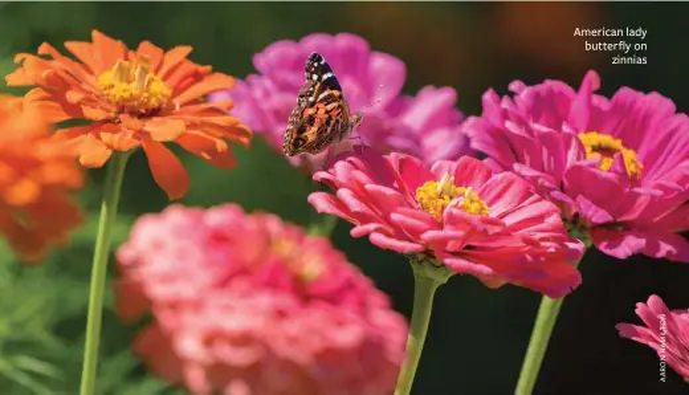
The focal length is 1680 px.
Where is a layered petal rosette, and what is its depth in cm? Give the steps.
Location: (455, 219)
Edge pixels: (314, 174), (577, 259)
Apparent span = sqrt((577 - 314)^2 + (259 - 174)^2) = 276 px
Real span ≈ 8.2 cm
Distance = focal length * real span / apparent span = 1680 * 8.2 / 276 = 49.9 cm
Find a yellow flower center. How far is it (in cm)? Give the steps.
Location: (448, 196)
Edge pixels: (416, 192), (486, 204)
Apparent span = sqrt((486 - 416)^2 + (204 - 192)^2) = 71 px
Real span ≈ 2.2 cm
Distance = focal length * real span / apparent span = 1680 * 2.2 / 71 = 52.1 cm
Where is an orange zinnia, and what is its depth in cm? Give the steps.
Location: (133, 105)
Edge pixels: (16, 60), (247, 142)
Apparent span = sqrt((247 - 16)^2 + (142 - 60)^2) = 245 px
Real span ≈ 8.1 cm
Distance = focal length * real span / apparent span = 1680 * 8.1 / 245 = 55.5 cm
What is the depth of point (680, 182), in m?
0.538
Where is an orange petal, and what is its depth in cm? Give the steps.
Location: (166, 169)
Edge pixels: (145, 137), (183, 195)
Apparent span = sqrt((183 - 145)^2 + (195 - 137)^2) = 69 px
Real span ≈ 2.2 cm
Distance = focal length * real span / apparent span = 1680 * 2.2 / 69 = 53.6 cm
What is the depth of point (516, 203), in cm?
51.9
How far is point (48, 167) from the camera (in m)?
0.496
